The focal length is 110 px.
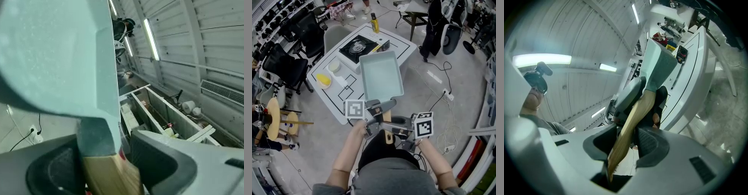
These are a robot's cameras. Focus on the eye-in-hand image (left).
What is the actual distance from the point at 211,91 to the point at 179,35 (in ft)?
4.55

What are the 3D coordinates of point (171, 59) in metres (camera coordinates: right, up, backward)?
(1.394, 1.004, -2.895)

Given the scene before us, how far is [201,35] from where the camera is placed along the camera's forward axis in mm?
1637

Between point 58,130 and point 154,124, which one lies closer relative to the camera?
point 58,130

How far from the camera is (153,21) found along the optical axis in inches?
106.73

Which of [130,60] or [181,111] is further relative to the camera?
[130,60]

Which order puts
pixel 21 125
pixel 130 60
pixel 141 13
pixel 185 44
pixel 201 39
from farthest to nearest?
pixel 130 60, pixel 141 13, pixel 185 44, pixel 201 39, pixel 21 125

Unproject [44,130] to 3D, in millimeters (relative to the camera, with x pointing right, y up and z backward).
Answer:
(-860, -412, -1111)

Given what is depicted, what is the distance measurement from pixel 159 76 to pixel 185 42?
65.53 inches

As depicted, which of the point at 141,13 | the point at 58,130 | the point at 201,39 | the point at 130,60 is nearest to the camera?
the point at 58,130

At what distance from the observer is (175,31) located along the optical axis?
7.173ft

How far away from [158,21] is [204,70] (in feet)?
5.78

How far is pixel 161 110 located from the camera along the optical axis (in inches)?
95.03

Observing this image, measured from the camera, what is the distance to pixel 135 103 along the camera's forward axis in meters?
2.71

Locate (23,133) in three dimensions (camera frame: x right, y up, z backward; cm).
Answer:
(-94.0, -39.8, -86.0)

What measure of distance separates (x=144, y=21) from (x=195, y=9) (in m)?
1.35

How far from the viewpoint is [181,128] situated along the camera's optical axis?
1.78 metres

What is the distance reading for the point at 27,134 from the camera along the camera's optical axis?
2.941ft

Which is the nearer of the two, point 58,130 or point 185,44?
point 58,130

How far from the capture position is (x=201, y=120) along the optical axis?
1630 mm

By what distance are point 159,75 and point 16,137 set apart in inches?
150.93

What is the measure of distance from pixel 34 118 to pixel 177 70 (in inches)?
126.61

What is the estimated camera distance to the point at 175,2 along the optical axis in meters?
1.70
